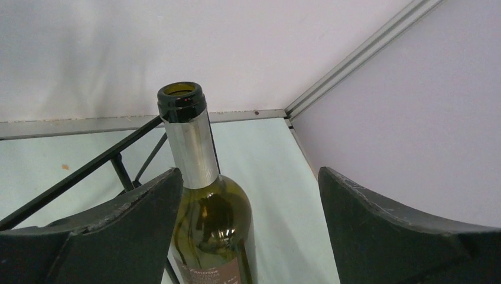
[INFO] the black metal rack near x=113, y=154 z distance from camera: 0.136 m
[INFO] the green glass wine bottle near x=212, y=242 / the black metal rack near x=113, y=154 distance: 0.098 m
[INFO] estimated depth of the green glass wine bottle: 0.191 m
